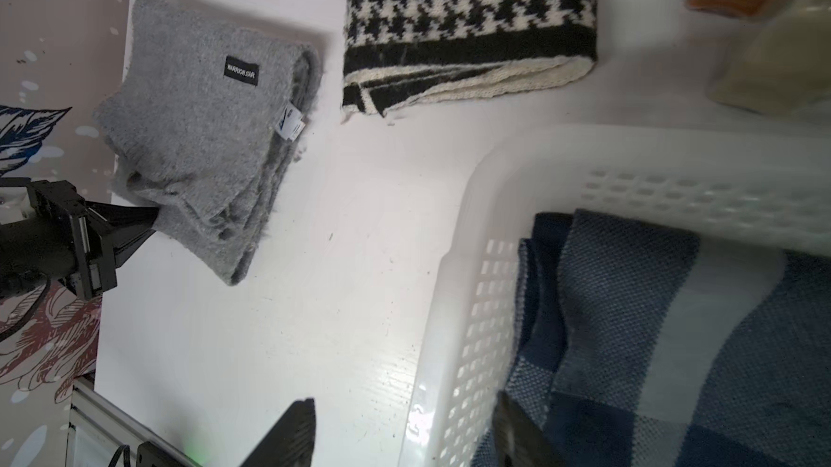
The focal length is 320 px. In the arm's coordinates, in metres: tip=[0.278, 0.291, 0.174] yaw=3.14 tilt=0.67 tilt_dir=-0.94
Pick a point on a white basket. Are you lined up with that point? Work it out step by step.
White basket: at (753, 188)
Where the gripper would land, going straight down: (458, 356)
Error right in the image ≈ 0.108 m
Error up in the image ≈ 0.069 m
Image right, in the arm's axes = (cos(yaw), sin(yaw)) = (cos(3.14), sin(3.14)) = (-1.000, 0.002)
Image up, in the arm's axes = (-sin(yaw), cos(yaw)) = (-0.002, -1.000)
Move = error right × image right + error up × image up = 0.108 × (-1.000, 0.002) + 0.069 × (-0.002, -1.000) = (-0.108, -0.069) m
Goal = tip + move = (0.278, 0.291) + (-0.108, -0.069) = (0.170, 0.222) m
Distance to move = √((-0.108)² + (-0.069)²) = 0.128 m
Lined up (within 0.02 m)? 0.128 ≥ 0.02, so no
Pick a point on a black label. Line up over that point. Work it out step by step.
Black label: at (241, 70)
Where the gripper would land, going straight down: (458, 356)
Error right in the image ≈ -0.227 m
Error up in the image ≈ 0.212 m
Image right, in the arm's axes = (cos(yaw), sin(yaw)) = (cos(3.14), sin(3.14)) = (-1.000, 0.002)
Image up, in the arm's axes = (-sin(yaw), cos(yaw)) = (-0.002, -1.000)
Move = error right × image right + error up × image up = -0.227 × (-1.000, 0.002) + 0.212 × (-0.002, -1.000) = (0.227, -0.212) m
Goal = tip + move = (0.278, 0.291) + (0.227, -0.212) = (0.505, 0.079) m
Distance to move = √(0.227² + (-0.212)²) = 0.311 m
Lined up already (within 0.02 m)? 0.311 ≥ 0.02, so no
